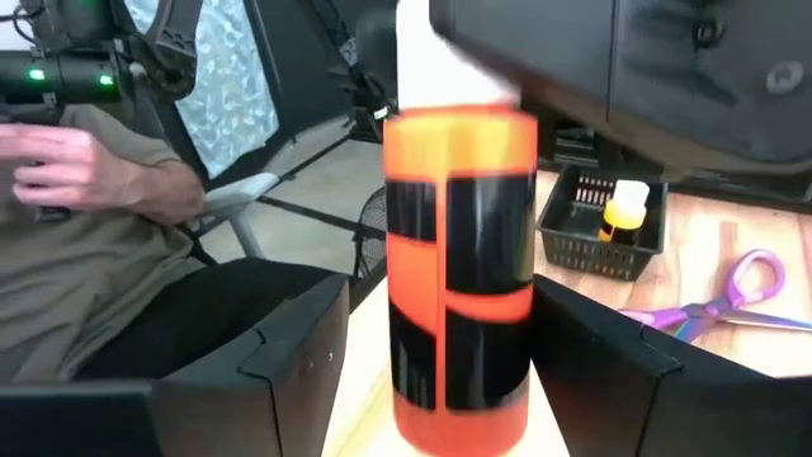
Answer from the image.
(1) To open up the sideways distance to the purple scissors, should the arm shift left or right as seen by the wrist camera?
Solution: left
(2) One statement says the basket at 588,253 is right of the image centre; another says it is left. Which should be accepted, the second or the first?
Solution: the first
(3) After rotating this photo by 180 degrees, is the purple scissors to the right or left of the upright bottle at 459,272?
Solution: left
(4) To make more packing room between the gripper and the small yellow bottle at 622,210, which direction should the small yellow bottle at 622,210 be pushed, as seen from the camera, left or right?
Solution: right
(5) Viewed from the camera, which direction does the small yellow bottle at 622,210 move if it trades places with the upright bottle at 459,272: left or right?
Solution: left
